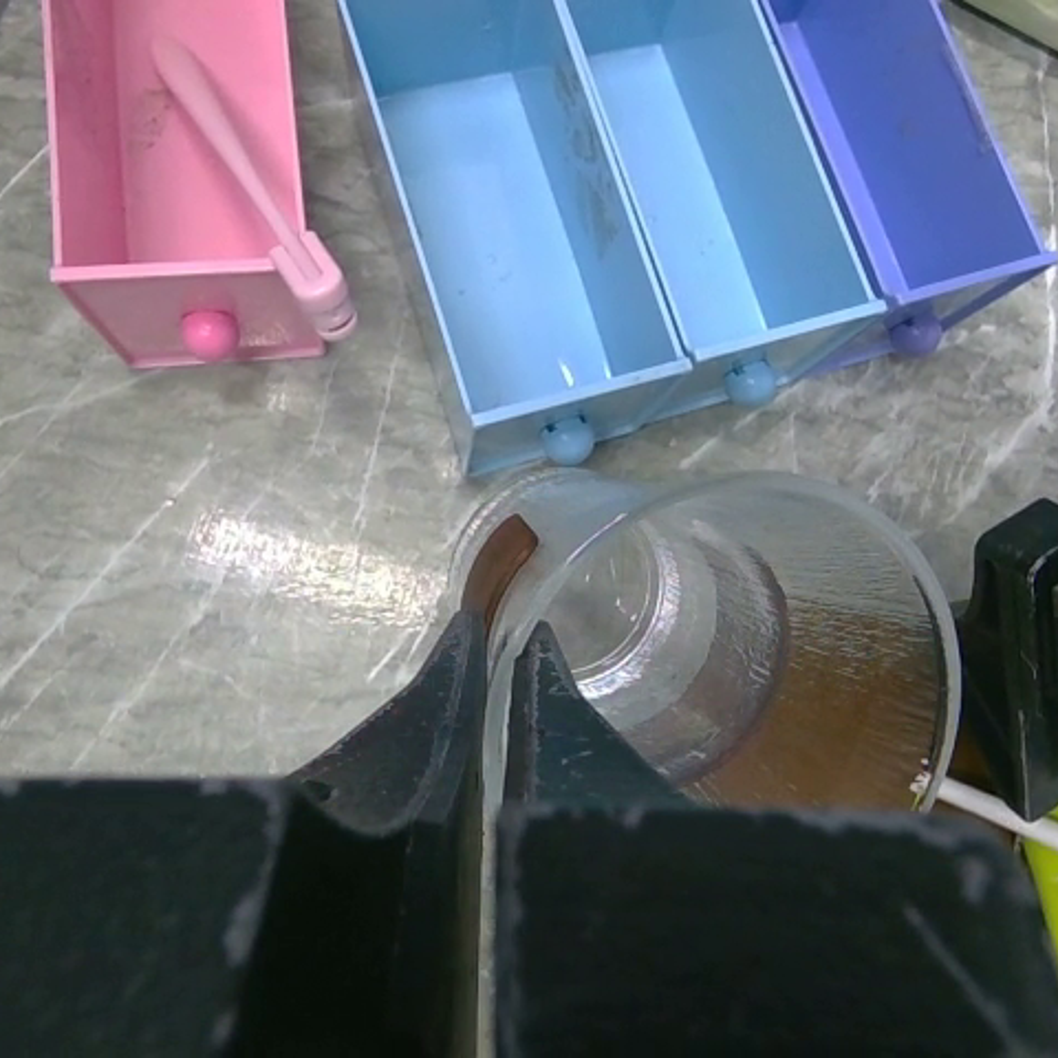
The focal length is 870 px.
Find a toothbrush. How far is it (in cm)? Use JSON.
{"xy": [300, 258], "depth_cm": 25.1}
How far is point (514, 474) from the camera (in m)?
0.343
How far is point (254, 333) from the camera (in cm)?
30.8
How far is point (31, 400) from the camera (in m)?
0.317
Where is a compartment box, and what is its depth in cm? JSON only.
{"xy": [556, 351], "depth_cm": 34.8}
